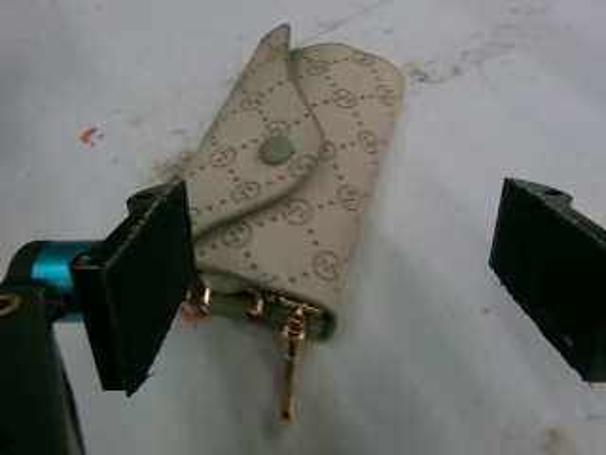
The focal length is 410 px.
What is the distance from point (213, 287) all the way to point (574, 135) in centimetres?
15.1

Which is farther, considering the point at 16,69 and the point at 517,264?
the point at 16,69

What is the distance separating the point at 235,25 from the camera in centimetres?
21.0

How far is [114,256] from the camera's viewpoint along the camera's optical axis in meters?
0.07

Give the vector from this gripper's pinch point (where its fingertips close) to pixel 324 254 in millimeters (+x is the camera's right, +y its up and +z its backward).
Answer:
(-5, -1, -5)

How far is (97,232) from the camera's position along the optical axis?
15.3 cm

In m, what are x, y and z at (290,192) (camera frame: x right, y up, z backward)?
(-0.003, 0.010, -0.119)

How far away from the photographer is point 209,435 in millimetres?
117

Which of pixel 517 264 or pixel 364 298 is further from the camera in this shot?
pixel 364 298

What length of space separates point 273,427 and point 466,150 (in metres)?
0.12

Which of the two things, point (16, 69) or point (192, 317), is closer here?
point (192, 317)

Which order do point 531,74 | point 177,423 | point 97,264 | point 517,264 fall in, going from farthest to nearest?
point 531,74, point 177,423, point 517,264, point 97,264

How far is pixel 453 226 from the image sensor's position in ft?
0.48

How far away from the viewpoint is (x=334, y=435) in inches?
4.51

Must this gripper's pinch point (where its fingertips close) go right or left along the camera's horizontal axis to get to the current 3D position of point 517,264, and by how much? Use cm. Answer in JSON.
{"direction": "right", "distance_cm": 3.9}

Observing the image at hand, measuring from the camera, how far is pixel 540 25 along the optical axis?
197 millimetres

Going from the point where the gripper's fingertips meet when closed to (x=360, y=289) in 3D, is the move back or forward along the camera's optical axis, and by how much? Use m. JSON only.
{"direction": "forward", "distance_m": 0.023}

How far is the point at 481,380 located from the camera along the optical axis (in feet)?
0.39

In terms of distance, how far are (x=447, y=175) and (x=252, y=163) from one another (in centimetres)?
7.7

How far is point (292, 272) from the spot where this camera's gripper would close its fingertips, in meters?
0.01

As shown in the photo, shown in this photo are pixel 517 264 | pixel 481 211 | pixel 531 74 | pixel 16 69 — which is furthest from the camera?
pixel 16 69

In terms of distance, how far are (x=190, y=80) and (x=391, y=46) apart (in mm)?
96

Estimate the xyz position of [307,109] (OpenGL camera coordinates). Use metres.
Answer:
(0.002, 0.038, -0.131)

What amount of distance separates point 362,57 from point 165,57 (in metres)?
0.10

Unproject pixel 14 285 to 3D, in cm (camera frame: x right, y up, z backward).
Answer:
(-5.4, -1.1, -7.7)

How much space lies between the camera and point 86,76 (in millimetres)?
197
